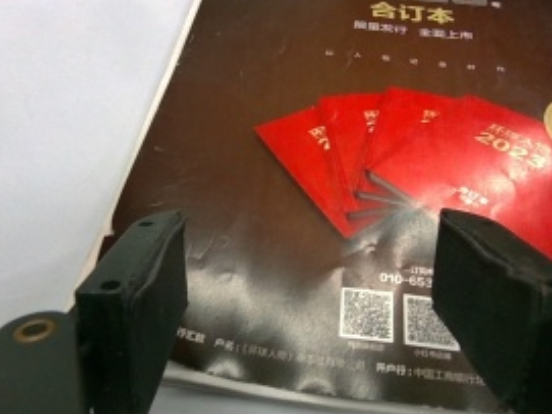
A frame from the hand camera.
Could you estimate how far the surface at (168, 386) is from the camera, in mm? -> 122 millimetres
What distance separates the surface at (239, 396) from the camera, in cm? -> 12.3 centimetres
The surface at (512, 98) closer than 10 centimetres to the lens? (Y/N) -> N
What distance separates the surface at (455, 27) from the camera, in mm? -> 215 millimetres
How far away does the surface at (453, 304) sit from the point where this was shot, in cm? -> 9.1 centimetres
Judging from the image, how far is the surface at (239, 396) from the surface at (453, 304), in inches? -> 2.6 inches
